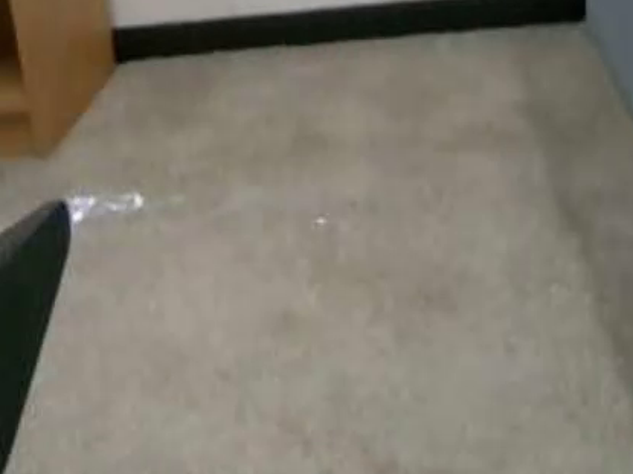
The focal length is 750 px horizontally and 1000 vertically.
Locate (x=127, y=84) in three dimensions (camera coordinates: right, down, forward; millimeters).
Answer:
(-317, -193, 1247)

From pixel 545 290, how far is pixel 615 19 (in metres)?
0.449

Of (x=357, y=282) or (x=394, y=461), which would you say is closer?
(x=394, y=461)

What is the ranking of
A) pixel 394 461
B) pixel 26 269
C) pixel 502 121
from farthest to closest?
pixel 502 121 → pixel 394 461 → pixel 26 269

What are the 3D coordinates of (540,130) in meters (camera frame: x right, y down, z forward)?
(0.288, -0.104, 0.964)

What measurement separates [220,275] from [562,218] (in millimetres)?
365

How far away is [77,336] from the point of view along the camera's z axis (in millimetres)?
742

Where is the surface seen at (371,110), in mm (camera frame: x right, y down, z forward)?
(78, -137, 1068)

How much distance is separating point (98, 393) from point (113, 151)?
0.437 meters

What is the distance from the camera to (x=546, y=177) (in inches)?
34.28

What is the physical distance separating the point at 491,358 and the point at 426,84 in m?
0.520

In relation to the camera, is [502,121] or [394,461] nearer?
[394,461]

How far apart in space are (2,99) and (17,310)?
3.446ft

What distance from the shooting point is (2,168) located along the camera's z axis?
1050 mm

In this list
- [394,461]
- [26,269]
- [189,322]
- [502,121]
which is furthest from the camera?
[502,121]

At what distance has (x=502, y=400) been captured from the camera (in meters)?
0.618

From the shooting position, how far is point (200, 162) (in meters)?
1.000

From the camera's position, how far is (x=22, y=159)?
1.069 m

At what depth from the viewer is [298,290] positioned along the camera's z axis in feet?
2.492

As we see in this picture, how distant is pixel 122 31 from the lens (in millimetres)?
1317

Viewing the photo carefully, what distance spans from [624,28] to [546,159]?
19.1 centimetres

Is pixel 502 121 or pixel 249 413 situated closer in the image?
pixel 249 413

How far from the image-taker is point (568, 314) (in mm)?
687
